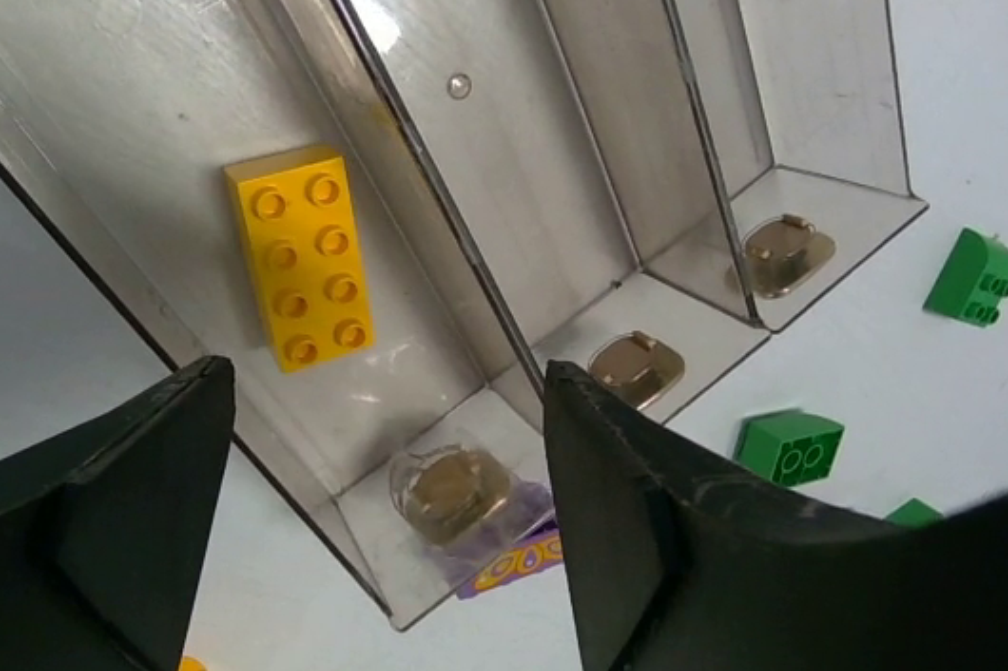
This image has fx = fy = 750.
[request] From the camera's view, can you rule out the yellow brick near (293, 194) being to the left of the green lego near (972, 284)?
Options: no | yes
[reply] no
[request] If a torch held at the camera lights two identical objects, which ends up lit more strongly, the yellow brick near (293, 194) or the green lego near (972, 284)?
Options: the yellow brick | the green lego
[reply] the yellow brick
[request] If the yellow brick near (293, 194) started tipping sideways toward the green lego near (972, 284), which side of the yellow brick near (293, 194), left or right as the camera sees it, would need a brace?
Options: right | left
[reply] right
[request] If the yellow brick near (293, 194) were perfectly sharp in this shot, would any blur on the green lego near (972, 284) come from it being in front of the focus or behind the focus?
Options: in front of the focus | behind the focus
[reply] behind the focus
